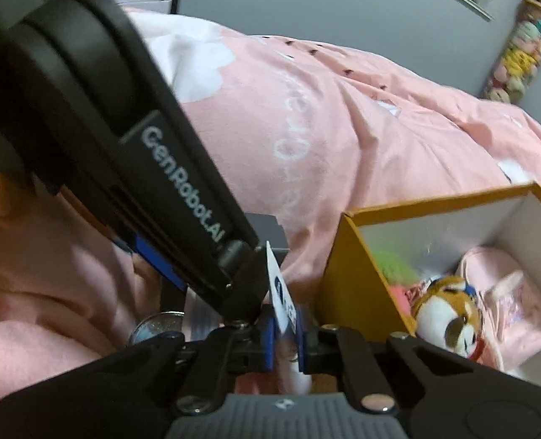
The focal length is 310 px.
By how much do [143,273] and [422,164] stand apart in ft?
0.83

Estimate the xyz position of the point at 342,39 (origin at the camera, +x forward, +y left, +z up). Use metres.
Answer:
(1.318, -0.336, 0.876)

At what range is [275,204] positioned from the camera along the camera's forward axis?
22.3 cm

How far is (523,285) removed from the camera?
0.729 ft

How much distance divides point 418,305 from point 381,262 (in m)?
0.04

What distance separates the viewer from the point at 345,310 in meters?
0.19

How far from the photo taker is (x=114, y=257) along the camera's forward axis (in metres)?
0.19

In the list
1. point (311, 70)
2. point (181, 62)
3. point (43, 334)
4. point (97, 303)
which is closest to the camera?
point (43, 334)

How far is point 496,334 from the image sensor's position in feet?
0.67

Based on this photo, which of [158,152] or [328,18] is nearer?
[158,152]

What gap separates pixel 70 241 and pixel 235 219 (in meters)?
0.12

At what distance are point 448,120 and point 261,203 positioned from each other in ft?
1.42

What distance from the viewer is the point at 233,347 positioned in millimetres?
88

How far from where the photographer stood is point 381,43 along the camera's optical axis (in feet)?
4.49

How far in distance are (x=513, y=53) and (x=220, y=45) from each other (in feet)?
7.15

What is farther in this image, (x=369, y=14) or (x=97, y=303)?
(x=369, y=14)

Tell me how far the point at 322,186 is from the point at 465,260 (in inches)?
6.53

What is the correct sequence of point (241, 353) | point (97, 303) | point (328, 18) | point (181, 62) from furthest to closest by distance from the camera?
point (328, 18) → point (181, 62) → point (97, 303) → point (241, 353)

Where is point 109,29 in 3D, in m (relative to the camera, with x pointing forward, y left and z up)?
(0.045, 0.030, 0.035)

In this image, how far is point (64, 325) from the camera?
0.12 metres

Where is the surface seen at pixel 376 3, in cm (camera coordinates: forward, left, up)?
(118.3, -48.5, 104.4)

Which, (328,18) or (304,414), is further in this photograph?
(328,18)

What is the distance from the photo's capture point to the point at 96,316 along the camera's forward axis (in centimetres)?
14.7
